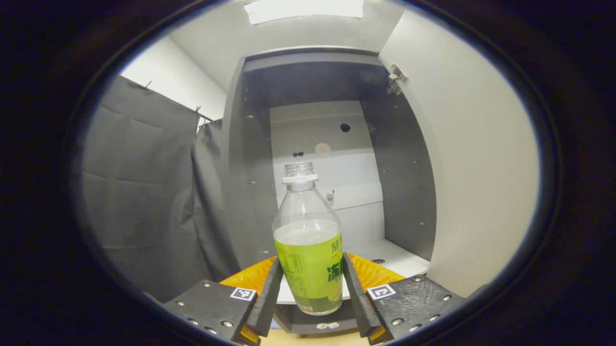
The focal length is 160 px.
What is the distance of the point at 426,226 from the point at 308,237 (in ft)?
1.09

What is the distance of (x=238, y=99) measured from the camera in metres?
0.26

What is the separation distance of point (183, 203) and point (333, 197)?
0.92 m

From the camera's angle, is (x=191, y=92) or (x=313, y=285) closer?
(x=313, y=285)

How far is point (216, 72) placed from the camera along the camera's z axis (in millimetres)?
1498

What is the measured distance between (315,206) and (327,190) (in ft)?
1.33

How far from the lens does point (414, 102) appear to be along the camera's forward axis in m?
0.25

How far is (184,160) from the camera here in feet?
2.70

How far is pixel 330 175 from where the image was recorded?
529 mm

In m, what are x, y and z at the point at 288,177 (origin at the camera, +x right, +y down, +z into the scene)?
(-0.017, 0.002, 0.132)

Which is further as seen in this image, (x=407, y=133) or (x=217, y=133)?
(x=217, y=133)

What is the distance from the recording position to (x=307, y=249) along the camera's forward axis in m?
0.10

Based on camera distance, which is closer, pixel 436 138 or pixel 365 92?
pixel 436 138

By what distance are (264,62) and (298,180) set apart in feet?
1.31

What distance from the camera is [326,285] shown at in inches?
4.08

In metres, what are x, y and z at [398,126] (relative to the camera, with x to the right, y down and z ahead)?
(0.245, -0.150, 0.347)

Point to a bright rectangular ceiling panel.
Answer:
(303, 9)

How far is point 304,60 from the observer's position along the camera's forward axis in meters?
0.30
